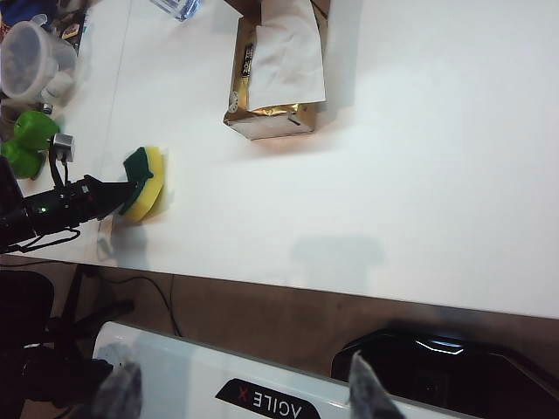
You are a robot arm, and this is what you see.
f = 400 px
State whether the tissue pack at pixel x=293, y=118 appears left or right of the gripper.
right
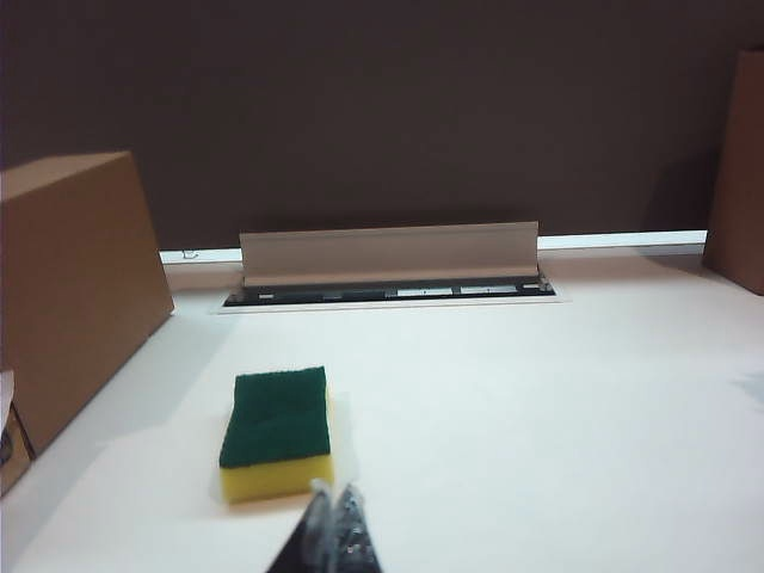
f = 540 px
State whether the brown cardboard box at pixel x=86, y=295 appears left or right of the gripper.
left
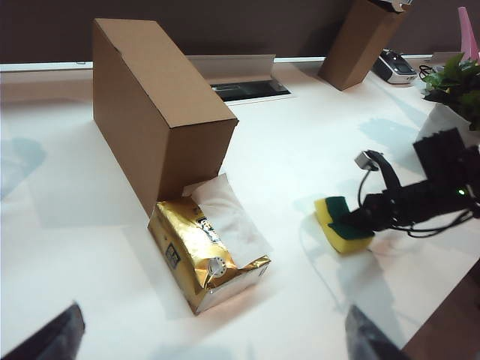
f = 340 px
State whether the tissue pack at pixel x=208, y=277 appears left or right of the gripper.
left
